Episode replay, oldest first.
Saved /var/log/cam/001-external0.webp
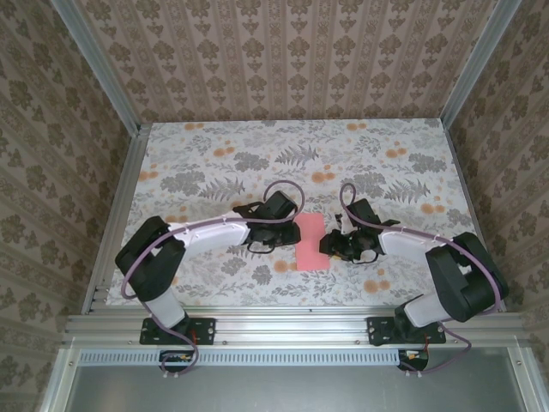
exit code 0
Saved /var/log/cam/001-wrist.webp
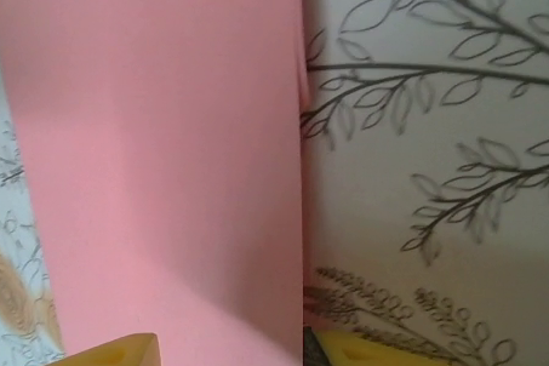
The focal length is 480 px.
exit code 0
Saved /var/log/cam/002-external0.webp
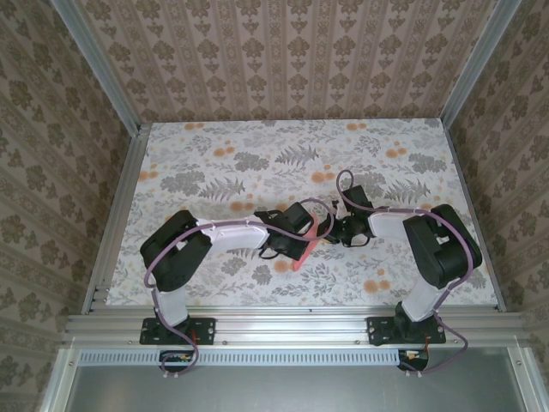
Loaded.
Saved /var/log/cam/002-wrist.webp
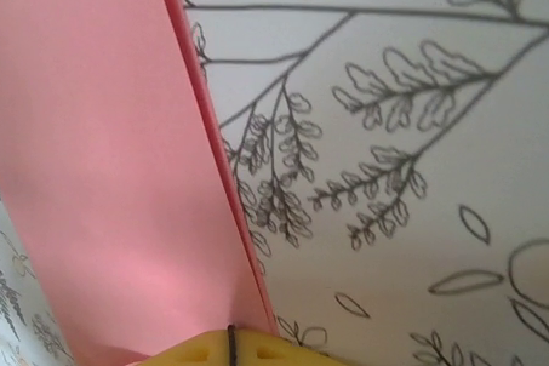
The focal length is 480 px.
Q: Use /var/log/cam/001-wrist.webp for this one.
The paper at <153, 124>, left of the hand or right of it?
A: left
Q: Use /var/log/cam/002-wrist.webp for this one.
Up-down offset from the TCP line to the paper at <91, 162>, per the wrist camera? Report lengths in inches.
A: up by 1.1 inches
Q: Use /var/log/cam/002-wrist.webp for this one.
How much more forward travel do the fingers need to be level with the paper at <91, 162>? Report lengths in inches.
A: 1.1 inches
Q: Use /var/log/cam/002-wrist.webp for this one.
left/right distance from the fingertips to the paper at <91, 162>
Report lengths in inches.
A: left by 1.2 inches
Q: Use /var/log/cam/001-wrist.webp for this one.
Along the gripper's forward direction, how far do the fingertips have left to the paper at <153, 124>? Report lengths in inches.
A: 1.2 inches
